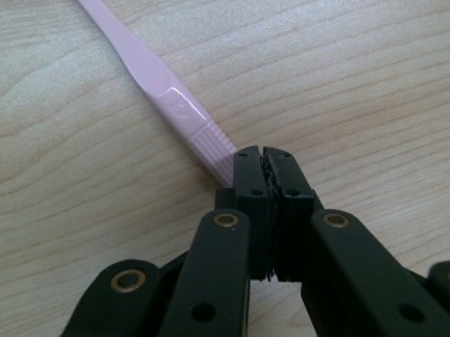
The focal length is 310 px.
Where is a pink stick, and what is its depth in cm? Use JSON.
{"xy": [165, 94], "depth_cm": 10.4}
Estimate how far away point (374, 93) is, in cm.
12.0
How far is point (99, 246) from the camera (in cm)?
11.0
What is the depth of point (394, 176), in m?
0.127
